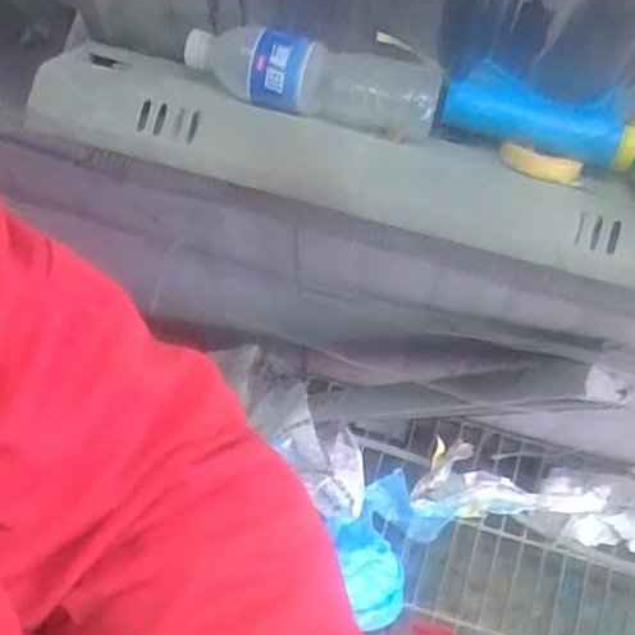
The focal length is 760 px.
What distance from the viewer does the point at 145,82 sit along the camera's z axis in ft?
2.297

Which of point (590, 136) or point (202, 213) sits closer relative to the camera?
point (590, 136)

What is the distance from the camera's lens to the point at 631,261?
2.021 ft

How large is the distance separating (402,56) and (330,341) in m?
0.612

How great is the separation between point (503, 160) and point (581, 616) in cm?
118.9

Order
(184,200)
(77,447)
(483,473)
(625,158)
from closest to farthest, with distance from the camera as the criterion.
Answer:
(77,447)
(625,158)
(184,200)
(483,473)

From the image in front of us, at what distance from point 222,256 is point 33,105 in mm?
439

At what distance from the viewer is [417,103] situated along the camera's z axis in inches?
24.98

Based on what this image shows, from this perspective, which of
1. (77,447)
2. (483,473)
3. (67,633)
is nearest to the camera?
(77,447)

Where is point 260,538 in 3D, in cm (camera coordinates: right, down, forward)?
(-2.4, 9.3, 31.6)

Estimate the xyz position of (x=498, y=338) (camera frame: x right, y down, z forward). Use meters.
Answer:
(0.245, 0.029, 1.027)

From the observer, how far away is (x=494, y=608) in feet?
4.980

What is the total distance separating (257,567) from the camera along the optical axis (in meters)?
0.304

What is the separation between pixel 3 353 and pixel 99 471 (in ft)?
0.191

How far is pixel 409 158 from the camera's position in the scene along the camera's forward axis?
66.1 centimetres

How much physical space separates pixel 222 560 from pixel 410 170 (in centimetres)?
44.4

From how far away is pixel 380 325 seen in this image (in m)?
1.107

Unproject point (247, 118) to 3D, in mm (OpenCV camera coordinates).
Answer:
(-62, -178, 688)

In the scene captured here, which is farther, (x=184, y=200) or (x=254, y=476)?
(x=184, y=200)

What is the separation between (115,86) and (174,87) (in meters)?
0.053

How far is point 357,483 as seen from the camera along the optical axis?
1328 mm

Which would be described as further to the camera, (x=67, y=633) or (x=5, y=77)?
(x=5, y=77)

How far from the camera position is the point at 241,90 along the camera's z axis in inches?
26.80
